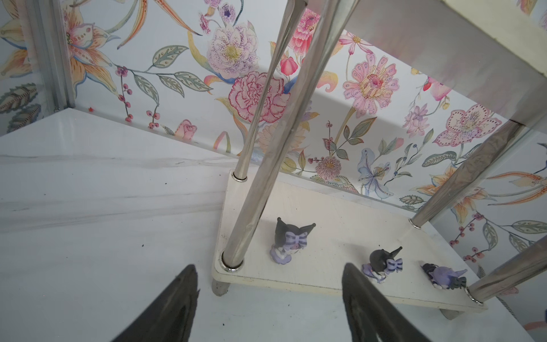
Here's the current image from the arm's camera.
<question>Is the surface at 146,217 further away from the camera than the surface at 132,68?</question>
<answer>No.</answer>
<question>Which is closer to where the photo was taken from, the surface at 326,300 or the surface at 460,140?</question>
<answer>surface at 326,300</answer>
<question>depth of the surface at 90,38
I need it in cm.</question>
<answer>41.3</answer>
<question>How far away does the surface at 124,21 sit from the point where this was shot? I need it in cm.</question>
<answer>40.4</answer>
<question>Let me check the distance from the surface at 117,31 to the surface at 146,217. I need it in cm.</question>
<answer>38.5</answer>
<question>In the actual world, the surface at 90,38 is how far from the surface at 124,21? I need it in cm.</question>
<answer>8.7</answer>
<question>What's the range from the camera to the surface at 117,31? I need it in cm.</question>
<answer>41.2</answer>
